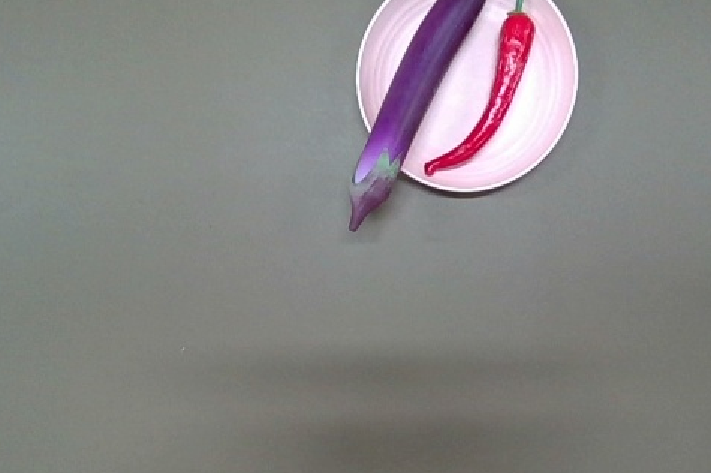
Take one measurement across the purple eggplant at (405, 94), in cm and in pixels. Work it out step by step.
Physical span ≈ 3.6 cm
Edge pixels: (391, 87), (428, 106)
Apparent span = √((428 − 391)² + (106 − 87)²) = 42 px
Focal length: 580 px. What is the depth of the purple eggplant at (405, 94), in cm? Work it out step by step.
Depth = focal length × physical span / apparent span = 580 × 3.6 / 42 = 49.7 cm
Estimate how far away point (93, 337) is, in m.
0.58
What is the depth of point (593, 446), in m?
0.58
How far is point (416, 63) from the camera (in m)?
0.49
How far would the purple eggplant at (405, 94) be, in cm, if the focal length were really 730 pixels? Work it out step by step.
Depth = focal length × physical span / apparent span = 730 × 3.6 / 42 = 62.6 cm
